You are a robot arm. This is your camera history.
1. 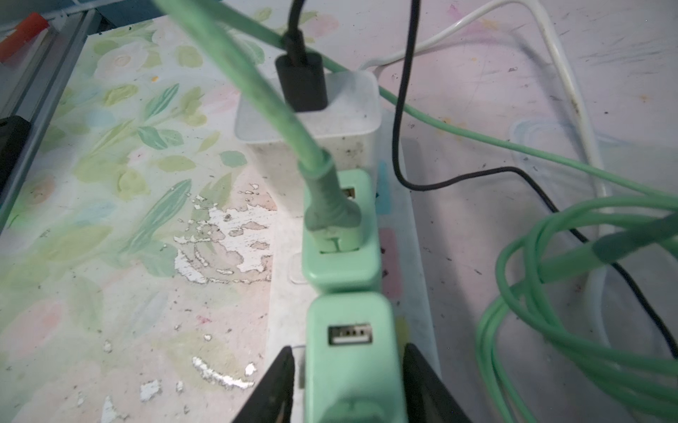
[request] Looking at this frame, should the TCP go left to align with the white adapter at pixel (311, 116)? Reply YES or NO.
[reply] YES
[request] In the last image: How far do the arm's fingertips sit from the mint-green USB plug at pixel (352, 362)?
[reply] About 0.034 m straight-line.
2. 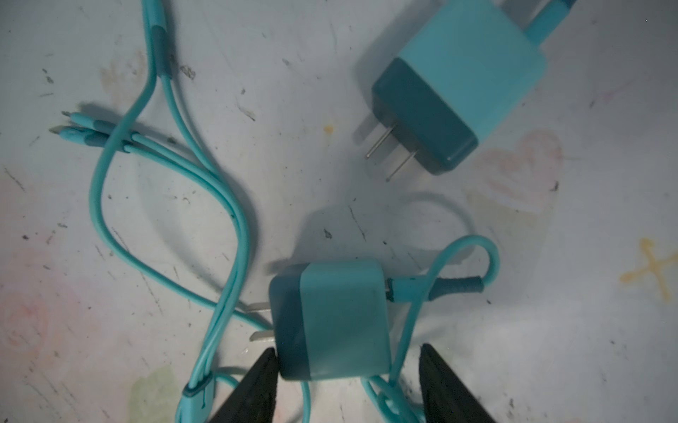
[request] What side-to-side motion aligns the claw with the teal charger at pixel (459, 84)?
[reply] Close to 0.039 m to the right.
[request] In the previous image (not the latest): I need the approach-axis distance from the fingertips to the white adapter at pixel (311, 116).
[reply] Estimated 0.030 m.
